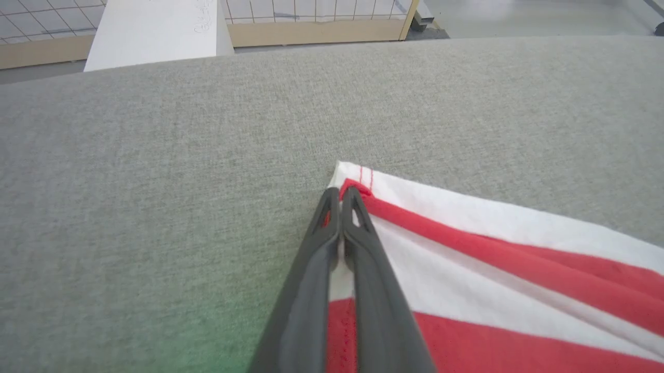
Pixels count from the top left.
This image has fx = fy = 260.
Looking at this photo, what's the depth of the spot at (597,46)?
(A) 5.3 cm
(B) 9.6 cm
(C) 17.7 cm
(C) 17.7 cm
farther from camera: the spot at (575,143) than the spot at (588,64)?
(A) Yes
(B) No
(B) No
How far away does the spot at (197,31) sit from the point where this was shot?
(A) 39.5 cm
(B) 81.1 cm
(A) 39.5 cm
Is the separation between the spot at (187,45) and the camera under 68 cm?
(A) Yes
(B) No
(A) Yes
